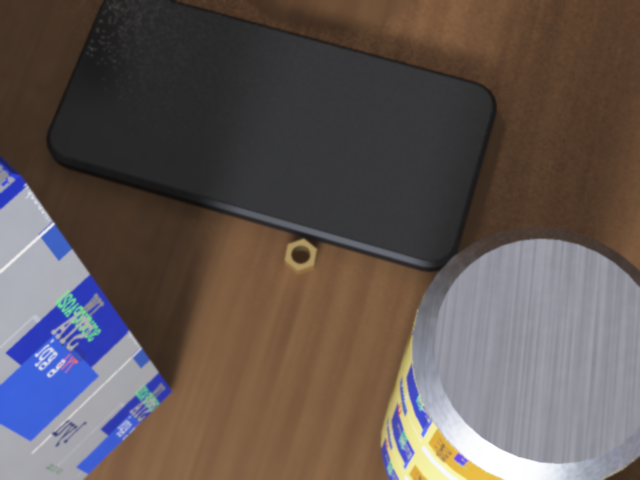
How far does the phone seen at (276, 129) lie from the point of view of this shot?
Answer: approximately 14.4 in
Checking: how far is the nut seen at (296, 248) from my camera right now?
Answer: approximately 14.1 in
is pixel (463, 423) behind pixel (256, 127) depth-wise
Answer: no
